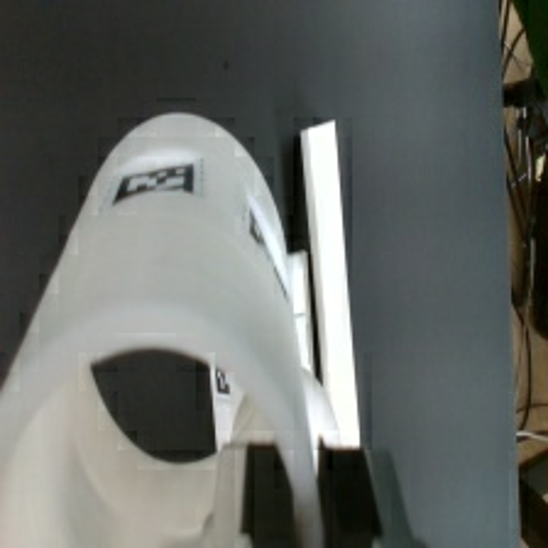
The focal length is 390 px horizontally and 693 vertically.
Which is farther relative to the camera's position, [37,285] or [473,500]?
[473,500]

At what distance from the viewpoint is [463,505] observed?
14.40 inches

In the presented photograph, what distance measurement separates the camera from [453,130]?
13.20 inches

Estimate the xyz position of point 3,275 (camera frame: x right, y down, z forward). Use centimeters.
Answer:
(-20.6, 0.2, 29.0)

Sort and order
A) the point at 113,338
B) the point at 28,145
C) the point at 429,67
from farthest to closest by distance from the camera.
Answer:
the point at 429,67 → the point at 28,145 → the point at 113,338

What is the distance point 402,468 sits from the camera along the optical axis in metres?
0.35

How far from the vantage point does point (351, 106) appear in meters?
0.32

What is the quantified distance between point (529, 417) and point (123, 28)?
1226 millimetres

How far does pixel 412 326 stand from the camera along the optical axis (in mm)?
344

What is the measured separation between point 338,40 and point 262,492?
26.6cm

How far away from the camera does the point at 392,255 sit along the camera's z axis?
336mm

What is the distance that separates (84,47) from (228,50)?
0.10 m

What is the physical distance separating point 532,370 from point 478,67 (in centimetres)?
98.8

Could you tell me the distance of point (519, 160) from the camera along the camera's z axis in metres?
0.95

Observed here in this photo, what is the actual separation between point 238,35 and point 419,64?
5.98 inches

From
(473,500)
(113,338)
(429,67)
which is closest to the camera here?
(113,338)

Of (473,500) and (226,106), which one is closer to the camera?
(226,106)

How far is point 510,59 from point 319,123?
92.7 centimetres

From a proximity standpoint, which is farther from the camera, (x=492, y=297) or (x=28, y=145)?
(x=492, y=297)

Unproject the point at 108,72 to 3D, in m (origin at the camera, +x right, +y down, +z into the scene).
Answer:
(-0.126, -0.083, 0.290)

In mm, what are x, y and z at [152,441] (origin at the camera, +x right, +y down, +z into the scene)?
(-102, 79, 317)

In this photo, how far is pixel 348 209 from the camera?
327 millimetres

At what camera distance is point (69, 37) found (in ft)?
0.93
